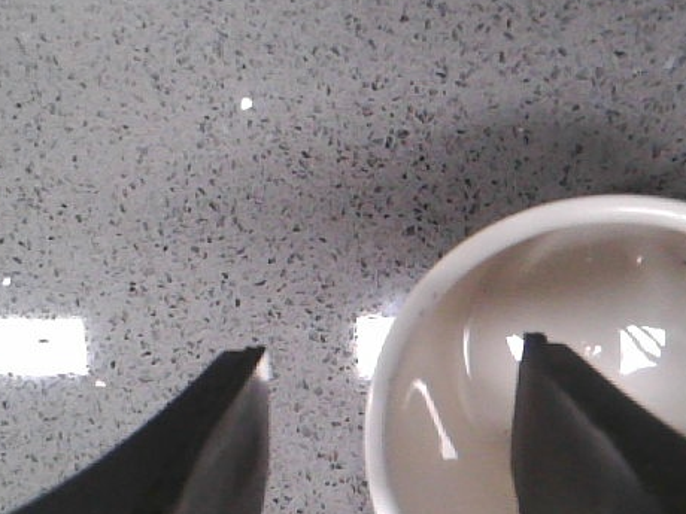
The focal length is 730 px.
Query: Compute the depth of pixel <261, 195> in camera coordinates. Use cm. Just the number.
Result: 24.0
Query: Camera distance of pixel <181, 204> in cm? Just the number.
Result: 24.8
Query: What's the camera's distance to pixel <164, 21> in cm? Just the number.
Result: 24.3
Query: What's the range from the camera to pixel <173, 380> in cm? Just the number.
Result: 25.5
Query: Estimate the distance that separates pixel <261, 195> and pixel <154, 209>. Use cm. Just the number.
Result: 3.9
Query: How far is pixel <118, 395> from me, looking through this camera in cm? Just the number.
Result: 26.1
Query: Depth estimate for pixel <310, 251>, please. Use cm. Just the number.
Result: 23.7
